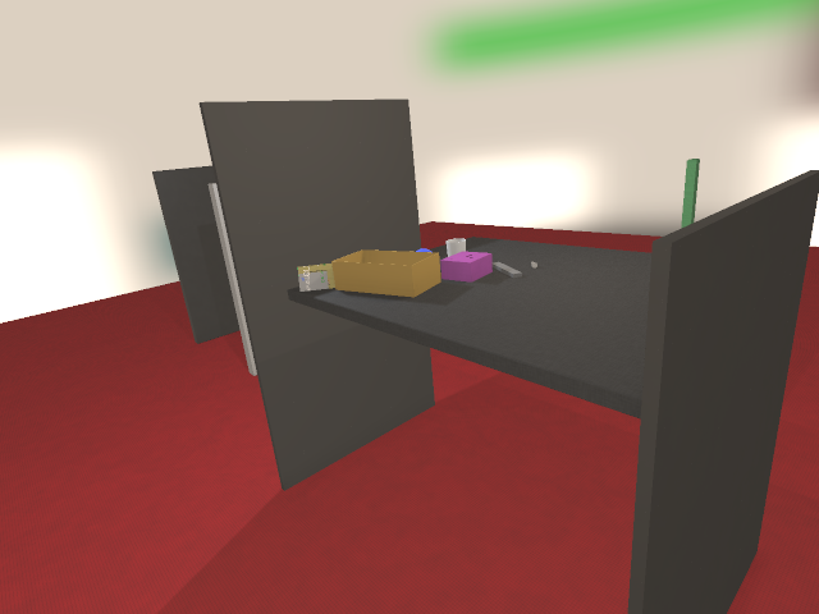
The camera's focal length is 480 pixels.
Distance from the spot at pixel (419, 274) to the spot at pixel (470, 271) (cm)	13.8 cm
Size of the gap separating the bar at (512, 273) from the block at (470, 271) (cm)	1.9 cm
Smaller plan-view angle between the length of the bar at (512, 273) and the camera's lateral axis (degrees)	76°
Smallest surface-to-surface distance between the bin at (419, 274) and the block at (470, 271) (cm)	2.3 cm
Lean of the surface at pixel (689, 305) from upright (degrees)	0°
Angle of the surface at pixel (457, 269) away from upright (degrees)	1°
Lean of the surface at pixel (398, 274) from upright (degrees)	0°
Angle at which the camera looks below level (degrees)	18°
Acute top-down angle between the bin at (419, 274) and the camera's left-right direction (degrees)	32°
